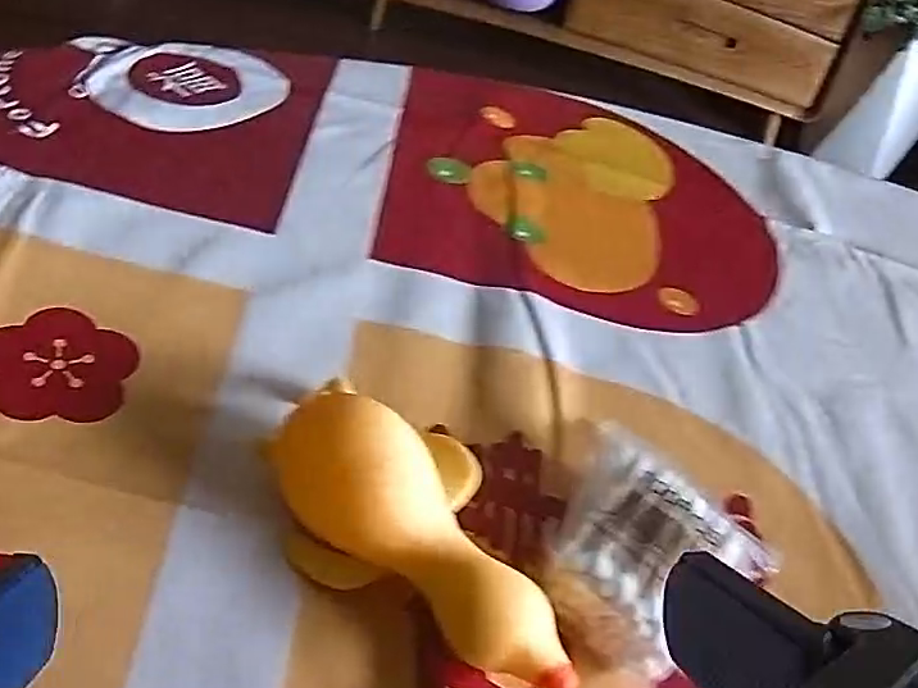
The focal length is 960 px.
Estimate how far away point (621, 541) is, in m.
0.271
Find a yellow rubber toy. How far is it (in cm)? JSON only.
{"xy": [368, 488], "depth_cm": 25.9}
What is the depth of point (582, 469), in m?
0.325
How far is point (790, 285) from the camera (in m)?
0.461
